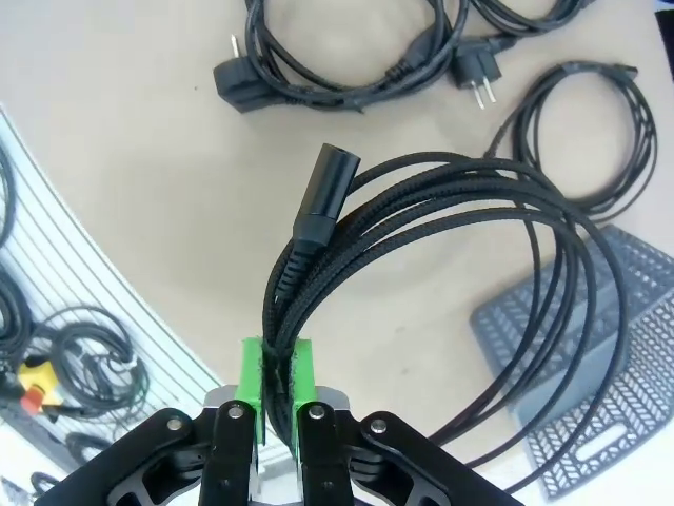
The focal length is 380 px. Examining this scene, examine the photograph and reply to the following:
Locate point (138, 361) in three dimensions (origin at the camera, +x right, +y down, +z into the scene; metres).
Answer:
(-0.314, 0.155, 0.538)

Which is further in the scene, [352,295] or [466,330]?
[466,330]

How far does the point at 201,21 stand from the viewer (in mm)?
230

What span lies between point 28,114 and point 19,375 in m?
0.511

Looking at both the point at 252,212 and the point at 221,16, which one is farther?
the point at 252,212

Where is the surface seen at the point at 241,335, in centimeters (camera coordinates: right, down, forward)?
(-9.2, 7.0, 35.8)

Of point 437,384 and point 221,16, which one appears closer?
point 221,16

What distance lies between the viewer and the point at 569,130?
0.951ft

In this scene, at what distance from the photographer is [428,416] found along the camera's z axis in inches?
17.39

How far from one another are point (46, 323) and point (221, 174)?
477 millimetres

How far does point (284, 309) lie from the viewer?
0.129 metres

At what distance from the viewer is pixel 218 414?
9.7 cm

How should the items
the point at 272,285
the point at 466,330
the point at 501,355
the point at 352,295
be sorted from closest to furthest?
the point at 272,285 → the point at 501,355 → the point at 352,295 → the point at 466,330

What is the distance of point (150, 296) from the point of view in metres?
0.330

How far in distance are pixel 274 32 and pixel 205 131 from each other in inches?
3.57

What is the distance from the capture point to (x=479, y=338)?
14.01 inches

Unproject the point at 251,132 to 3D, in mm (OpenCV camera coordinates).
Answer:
(-65, -99, 274)

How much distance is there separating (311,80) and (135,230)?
0.630 ft

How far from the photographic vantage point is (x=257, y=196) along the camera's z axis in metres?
0.298

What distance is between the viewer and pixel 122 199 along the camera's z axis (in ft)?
0.940

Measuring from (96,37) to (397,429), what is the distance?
32.7cm

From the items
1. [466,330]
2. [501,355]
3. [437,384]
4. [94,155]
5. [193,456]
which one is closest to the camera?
[193,456]

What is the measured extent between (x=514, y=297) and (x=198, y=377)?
47.6cm
